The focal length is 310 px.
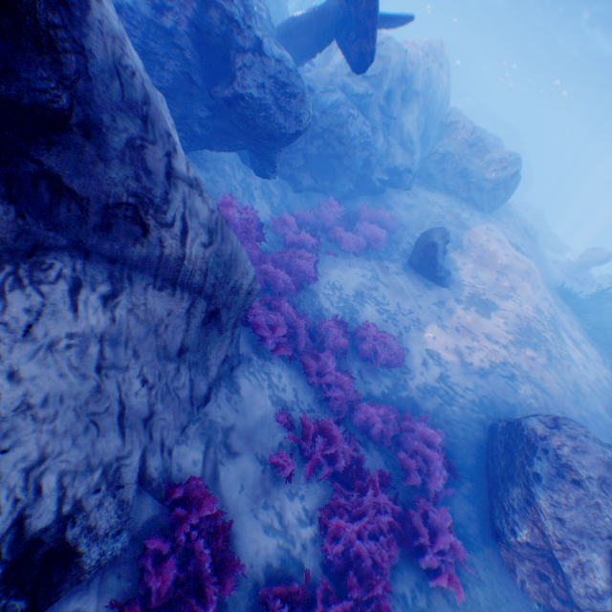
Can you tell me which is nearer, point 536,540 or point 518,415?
point 536,540

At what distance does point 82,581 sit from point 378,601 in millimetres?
3547

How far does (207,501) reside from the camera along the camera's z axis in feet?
10.6

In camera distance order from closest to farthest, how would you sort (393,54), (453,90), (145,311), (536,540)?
1. (145,311)
2. (536,540)
3. (393,54)
4. (453,90)

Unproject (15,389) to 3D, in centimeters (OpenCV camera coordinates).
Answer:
(-221, 64, 233)

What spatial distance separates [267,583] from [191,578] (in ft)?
3.99

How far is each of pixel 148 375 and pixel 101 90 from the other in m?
2.78

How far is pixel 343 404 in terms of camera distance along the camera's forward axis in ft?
22.7

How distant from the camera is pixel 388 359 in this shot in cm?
888

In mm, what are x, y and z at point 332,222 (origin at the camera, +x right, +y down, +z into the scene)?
(1008, -3209, 11734)

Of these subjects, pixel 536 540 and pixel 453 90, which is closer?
pixel 536 540

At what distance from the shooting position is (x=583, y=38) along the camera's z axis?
84.2 feet

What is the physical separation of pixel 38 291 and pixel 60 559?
2085 mm

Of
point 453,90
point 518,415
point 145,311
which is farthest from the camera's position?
point 453,90

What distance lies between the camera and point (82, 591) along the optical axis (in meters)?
2.56

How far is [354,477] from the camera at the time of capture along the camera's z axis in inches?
214

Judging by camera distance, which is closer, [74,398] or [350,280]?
[74,398]

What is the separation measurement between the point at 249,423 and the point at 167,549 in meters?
2.21

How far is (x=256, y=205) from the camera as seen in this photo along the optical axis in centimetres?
1073

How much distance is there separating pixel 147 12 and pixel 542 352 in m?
13.8

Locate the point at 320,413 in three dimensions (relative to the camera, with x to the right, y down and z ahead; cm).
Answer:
(33, 236, 671)

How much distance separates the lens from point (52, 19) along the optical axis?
1833mm

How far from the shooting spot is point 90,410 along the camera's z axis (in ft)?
9.25
